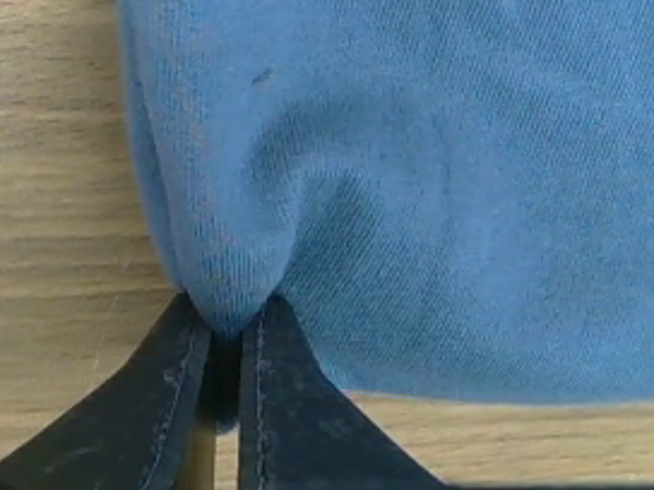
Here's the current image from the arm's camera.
Is the surface at <614, 375> further away from the camera than the surface at <333, 10>? Write 1 for yes and 0 for no. -> 1
Is the surface at <609, 226> further away from the camera than the surface at <272, 356>? Write 1 for yes and 0 for no. -> 1
The surface at <246, 109> is how far from the camera? Tell me briefly. -> Depth: 127mm.
How far into the scene is the surface at <619, 61>, counting from the camera? Tell me briefly. -> Close to 138mm.
What's the distance from my viewpoint to the surface at <181, 150>? Tell me briefly. -> 125mm, roughly.
How far would I have to move to get from the surface at <272, 356> to the surface at <619, 61> in a straight line? Tell me briefly. -> Straight line: 68mm.
